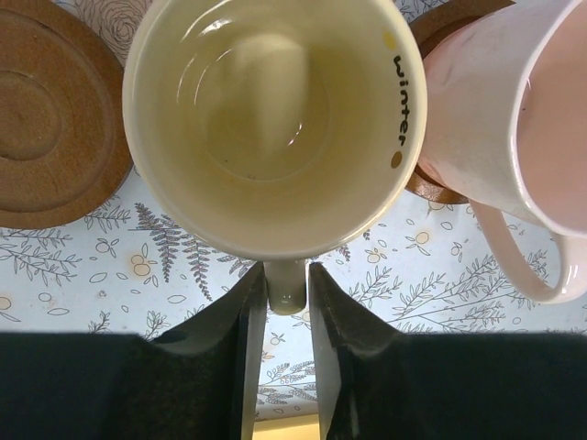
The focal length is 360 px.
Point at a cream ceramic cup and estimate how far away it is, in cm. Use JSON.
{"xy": [273, 112], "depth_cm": 14.1}
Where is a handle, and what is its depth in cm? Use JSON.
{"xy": [571, 286], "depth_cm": 14.4}
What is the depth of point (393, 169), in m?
0.103
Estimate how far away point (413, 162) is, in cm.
9.9
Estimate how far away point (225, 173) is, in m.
0.140
